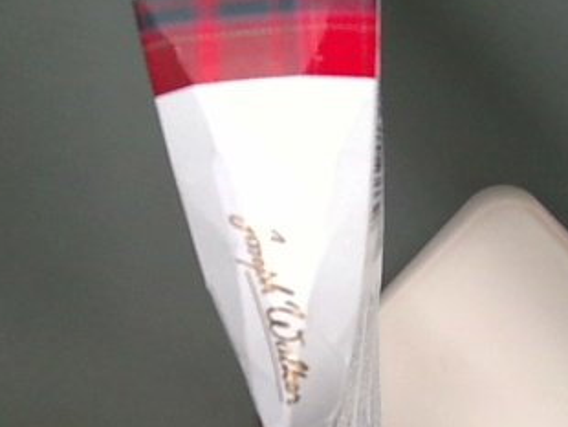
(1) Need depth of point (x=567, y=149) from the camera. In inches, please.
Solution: 19.8
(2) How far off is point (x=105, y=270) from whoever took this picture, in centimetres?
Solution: 51.9
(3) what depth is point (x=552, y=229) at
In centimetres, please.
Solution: 50.3
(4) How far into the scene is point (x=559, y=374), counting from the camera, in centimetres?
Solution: 50.6
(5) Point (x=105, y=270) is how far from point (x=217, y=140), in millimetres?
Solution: 418
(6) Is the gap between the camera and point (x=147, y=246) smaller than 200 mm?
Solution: no
